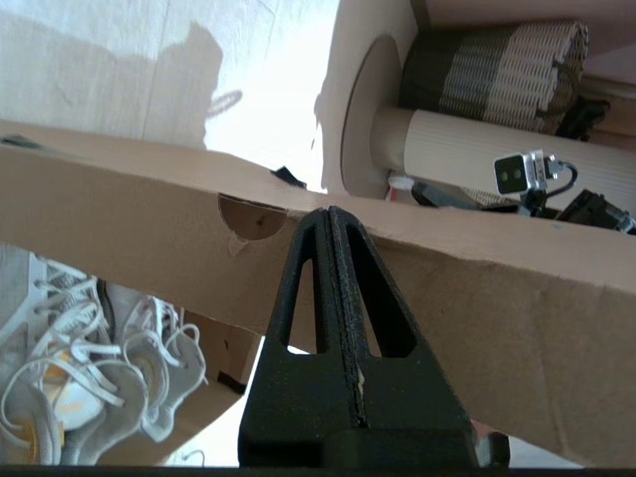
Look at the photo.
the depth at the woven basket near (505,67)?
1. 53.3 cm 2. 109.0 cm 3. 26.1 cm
2
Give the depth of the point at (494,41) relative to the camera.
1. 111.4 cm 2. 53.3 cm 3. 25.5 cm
1
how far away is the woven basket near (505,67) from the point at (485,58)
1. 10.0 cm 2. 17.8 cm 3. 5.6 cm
3
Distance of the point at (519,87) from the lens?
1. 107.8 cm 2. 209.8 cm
1
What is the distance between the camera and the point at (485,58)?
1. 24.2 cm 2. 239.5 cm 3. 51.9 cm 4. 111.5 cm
4
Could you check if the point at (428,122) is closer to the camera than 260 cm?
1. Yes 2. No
1
